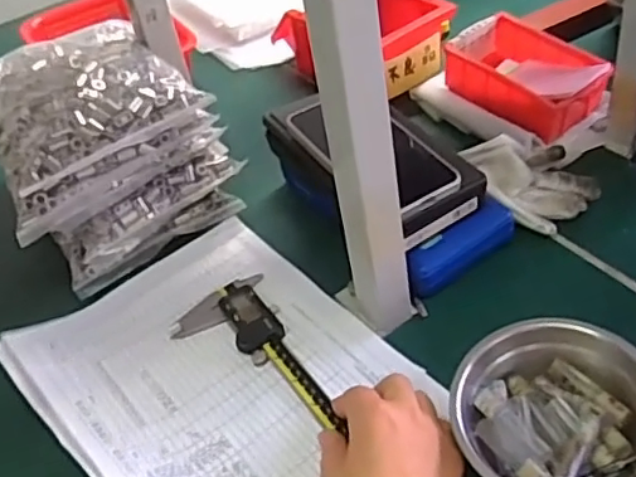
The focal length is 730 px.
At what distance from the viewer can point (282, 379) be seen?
0.533 m

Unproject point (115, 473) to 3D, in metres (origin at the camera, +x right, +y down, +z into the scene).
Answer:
(-0.122, 0.143, 0.470)

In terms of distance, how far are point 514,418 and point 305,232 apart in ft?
0.879

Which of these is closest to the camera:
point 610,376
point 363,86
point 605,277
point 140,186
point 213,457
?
point 363,86

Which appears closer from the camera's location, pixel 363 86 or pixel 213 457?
pixel 363 86

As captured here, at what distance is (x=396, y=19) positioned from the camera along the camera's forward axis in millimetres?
785

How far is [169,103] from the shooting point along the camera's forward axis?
581 millimetres

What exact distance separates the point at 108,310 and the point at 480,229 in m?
0.305

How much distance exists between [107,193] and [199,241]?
9.2cm

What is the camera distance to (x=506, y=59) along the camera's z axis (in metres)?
0.716

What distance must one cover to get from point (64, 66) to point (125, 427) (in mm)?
305

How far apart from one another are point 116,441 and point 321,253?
21.5 cm

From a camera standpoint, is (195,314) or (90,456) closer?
(90,456)

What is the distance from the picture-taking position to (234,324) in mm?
569

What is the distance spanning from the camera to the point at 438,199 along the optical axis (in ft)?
1.738

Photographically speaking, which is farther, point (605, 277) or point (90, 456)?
point (605, 277)

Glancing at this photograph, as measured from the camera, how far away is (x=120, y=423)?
519 millimetres

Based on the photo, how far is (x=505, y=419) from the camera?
0.446 m

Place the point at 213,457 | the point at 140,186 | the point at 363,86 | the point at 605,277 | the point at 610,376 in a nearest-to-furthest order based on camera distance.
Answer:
the point at 363,86 → the point at 610,376 → the point at 213,457 → the point at 605,277 → the point at 140,186

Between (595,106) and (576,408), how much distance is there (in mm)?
341

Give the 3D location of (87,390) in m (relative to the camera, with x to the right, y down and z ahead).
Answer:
(-0.161, 0.106, 0.541)

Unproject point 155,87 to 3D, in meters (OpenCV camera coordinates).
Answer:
(-0.127, -0.120, 0.587)

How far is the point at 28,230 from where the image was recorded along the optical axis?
57.4 cm
